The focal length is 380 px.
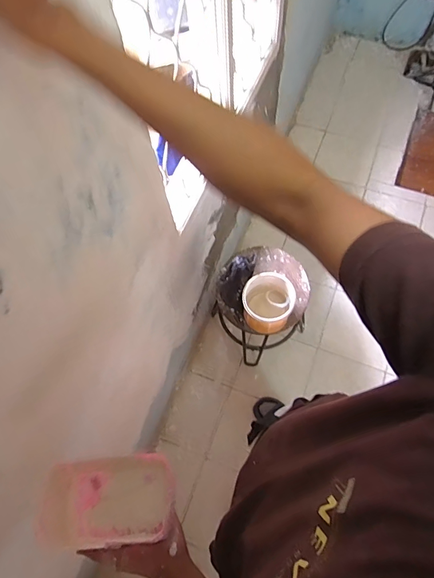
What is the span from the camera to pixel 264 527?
0.41 meters

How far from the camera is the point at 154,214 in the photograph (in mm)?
856

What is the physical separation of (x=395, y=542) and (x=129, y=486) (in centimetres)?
46.2

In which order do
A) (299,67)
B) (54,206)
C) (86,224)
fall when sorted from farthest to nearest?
(299,67) → (86,224) → (54,206)

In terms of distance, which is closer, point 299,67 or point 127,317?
point 127,317

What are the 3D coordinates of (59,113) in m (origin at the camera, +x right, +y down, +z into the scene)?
(-0.195, -0.217, 0.469)

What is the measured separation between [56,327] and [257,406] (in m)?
1.15

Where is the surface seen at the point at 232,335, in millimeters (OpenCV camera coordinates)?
(65, 194, 1573)

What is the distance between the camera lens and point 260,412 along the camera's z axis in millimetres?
1565

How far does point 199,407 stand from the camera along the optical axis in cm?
160.3

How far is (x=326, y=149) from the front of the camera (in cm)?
203.9

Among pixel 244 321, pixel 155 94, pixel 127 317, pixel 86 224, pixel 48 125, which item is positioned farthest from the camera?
pixel 244 321

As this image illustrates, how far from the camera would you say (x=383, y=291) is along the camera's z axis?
267 mm

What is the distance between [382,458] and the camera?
10.08 inches

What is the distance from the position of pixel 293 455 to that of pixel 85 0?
58.2 cm

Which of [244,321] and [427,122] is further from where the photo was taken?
[427,122]

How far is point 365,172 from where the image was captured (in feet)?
6.32

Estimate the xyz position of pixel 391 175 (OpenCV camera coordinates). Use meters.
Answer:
(0.894, -0.583, 1.941)

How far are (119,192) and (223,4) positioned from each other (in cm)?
53.4

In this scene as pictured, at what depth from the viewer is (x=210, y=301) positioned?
1.69 m

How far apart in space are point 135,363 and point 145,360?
6.0 centimetres

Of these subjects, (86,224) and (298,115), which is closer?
(86,224)

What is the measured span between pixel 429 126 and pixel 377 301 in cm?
225.3
